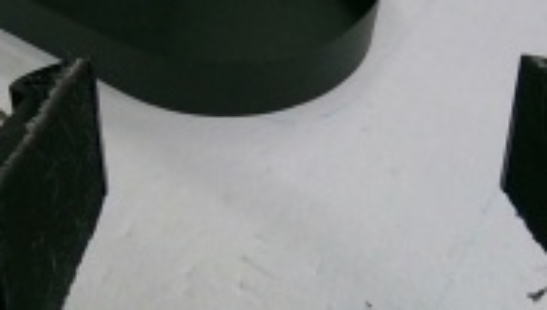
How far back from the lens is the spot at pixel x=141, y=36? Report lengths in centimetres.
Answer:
The depth is 30.9 cm.
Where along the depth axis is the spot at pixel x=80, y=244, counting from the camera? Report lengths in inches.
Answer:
About 3.9 in.
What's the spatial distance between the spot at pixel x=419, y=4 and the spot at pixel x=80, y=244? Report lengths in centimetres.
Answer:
I'd say 28.5 cm.
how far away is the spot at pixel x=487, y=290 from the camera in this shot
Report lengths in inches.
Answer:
The spot at pixel x=487, y=290 sits about 8.8 in away.
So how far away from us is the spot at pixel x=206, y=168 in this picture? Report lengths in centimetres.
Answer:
Roughly 25.3 cm from the viewpoint.
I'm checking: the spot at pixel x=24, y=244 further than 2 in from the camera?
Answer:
Yep
